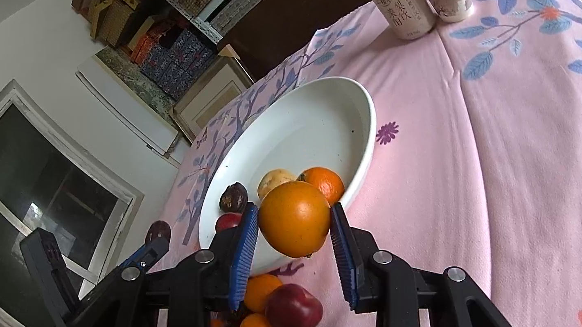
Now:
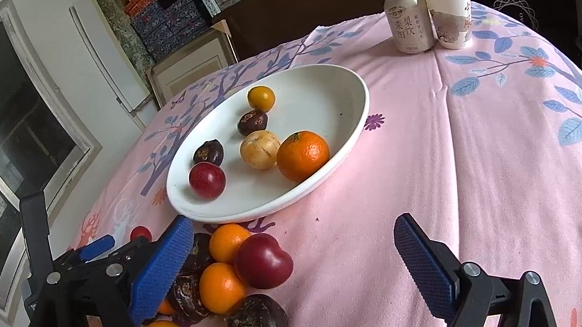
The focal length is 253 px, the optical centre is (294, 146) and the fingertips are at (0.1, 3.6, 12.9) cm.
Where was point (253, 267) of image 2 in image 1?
[283, 317]
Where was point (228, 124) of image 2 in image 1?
[247, 161]
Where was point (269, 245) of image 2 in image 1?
[295, 295]
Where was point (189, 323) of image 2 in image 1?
out of view
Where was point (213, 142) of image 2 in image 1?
[235, 185]
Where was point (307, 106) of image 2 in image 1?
[318, 127]
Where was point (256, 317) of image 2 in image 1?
out of view
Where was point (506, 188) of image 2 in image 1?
[541, 191]
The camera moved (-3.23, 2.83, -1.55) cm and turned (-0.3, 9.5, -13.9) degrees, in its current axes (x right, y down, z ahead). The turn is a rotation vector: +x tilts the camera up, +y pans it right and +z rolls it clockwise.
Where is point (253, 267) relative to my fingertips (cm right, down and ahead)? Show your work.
Same point in image 1: (283, 317)
Lens distortion: too large to triangulate
Estimated depth ≈ 15.3 cm
Right of the camera ≈ -2.7 cm
Down from the camera ≈ 8.1 cm
From the fingertips = (right, down, depth) − fingertips = (-2.7, 8.1, 15.3) − (0.1, 3.6, 12.9) = (-2.8, 4.5, 2.4) cm
Would closing now pinch that exact spot? no
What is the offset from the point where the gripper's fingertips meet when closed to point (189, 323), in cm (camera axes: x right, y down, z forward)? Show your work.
Same point in image 1: out of view, so can't triangulate
Estimated depth ≈ 16.3 cm
Right of the camera ≈ -9.0 cm
Down from the camera ≈ 15.1 cm
From the fingertips = (right, down, depth) − fingertips = (-9.0, 15.1, 16.3) − (0.1, 3.6, 12.9) = (-9.1, 11.5, 3.4) cm
Would closing now pinch that exact spot? no
